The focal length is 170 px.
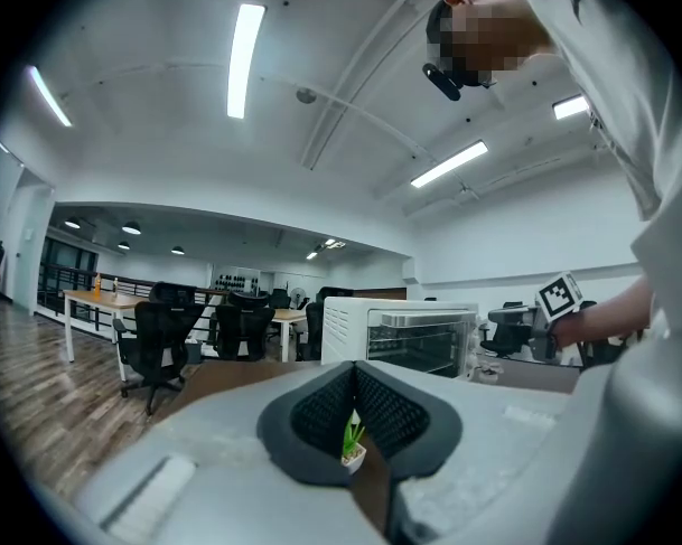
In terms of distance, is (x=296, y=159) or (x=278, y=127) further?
(x=296, y=159)

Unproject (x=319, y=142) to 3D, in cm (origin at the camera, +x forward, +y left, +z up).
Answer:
(224.7, 34.3, 202.9)

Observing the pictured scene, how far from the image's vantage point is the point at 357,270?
5.164m

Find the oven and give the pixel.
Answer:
[400, 334]

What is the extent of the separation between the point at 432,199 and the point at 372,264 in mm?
2509

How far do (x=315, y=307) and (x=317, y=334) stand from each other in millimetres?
235

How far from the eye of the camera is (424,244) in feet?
11.664

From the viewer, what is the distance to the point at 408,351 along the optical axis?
574mm

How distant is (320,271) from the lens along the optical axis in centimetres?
470.8

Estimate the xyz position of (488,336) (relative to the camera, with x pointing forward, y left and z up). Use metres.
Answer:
(2.222, -2.518, -1.101)

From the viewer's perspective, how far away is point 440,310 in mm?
364

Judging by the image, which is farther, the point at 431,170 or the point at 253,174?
the point at 253,174

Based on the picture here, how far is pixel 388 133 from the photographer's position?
1986 mm

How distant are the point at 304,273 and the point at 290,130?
129.76 inches

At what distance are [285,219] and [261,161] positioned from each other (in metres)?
1.120

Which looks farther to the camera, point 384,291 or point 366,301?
point 384,291

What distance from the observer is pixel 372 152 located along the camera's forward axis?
2401mm

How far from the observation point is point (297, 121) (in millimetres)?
1895
